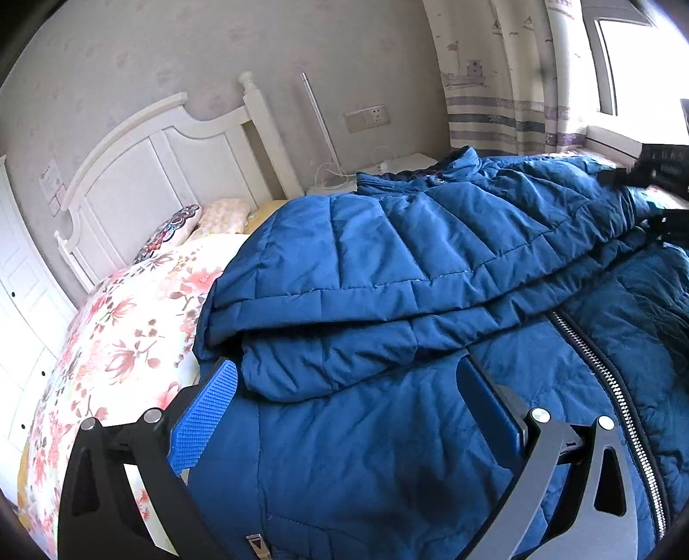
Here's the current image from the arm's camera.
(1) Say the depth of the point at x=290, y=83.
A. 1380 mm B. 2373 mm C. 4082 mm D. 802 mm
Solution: D
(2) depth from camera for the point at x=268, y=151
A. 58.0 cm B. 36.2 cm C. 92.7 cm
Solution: C
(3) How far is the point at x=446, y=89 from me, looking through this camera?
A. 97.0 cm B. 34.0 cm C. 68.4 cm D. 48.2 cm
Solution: C
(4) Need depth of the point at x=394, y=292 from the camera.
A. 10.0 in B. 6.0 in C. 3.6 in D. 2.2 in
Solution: B
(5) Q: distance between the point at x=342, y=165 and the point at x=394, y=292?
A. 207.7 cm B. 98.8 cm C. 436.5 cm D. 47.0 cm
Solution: B
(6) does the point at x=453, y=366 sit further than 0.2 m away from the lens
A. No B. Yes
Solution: A
